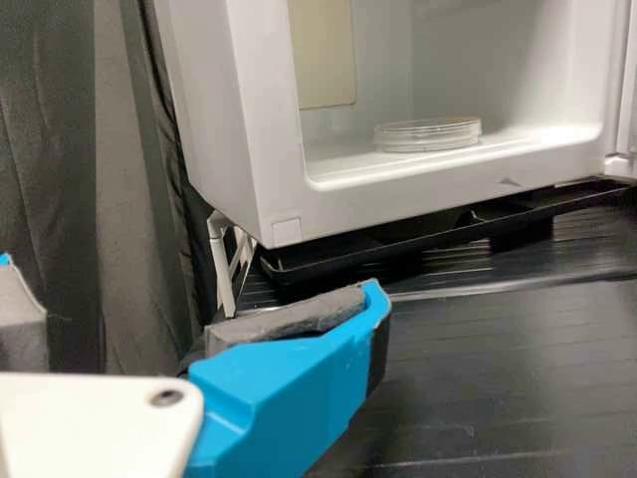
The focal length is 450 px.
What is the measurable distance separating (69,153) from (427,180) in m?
0.729

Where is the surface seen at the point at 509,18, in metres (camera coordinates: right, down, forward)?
(0.185, -0.208, 0.431)

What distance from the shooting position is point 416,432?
0.607 ft

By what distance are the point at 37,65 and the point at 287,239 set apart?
68.1cm

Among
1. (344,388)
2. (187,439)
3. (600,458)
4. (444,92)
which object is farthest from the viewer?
(444,92)

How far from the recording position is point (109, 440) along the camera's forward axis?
69 mm

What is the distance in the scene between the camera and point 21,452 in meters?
0.065

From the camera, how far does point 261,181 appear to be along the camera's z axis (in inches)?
11.54

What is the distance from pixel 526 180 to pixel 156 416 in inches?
14.66

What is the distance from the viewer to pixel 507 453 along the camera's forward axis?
169 millimetres

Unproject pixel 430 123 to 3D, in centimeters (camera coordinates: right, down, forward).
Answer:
(10.7, -10.3, 41.6)

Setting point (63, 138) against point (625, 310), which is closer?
point (625, 310)

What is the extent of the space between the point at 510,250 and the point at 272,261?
19.4cm

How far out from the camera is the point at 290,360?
3.89 inches

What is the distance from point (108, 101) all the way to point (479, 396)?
85.3 centimetres

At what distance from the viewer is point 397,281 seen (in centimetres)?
33.3

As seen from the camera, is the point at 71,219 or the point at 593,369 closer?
the point at 593,369

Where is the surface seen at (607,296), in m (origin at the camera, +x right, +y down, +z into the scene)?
(0.176, 0.036, 0.271)

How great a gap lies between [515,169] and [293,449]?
13.30 inches

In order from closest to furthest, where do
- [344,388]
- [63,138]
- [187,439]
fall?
[187,439], [344,388], [63,138]

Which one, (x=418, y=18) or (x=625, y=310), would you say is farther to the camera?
(x=418, y=18)

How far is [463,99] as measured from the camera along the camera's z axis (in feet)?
1.790

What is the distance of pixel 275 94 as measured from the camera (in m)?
0.273
